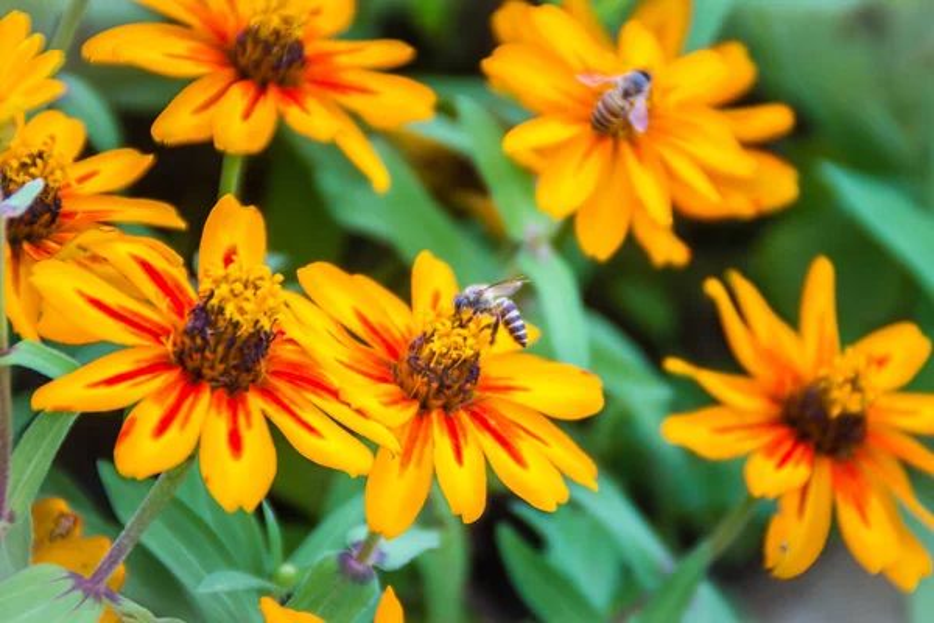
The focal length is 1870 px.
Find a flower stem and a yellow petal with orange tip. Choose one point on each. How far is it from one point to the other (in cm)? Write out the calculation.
Flower stem: pixel (140, 520), depth ≈ 23.2 cm
Yellow petal with orange tip: pixel (108, 382), depth ≈ 22.6 cm
Gap across the image ≈ 1.8 cm
Depth gap = 23.2 − 22.6 = 0.6 cm
Distance = √(gap across the image² + depth gap²) = √(1.8² + 0.6²) = 1.9 cm
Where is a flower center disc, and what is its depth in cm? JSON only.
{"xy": [231, 327], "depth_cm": 23.7}
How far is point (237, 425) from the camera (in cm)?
23.1
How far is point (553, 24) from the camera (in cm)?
30.8
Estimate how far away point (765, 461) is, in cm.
29.0
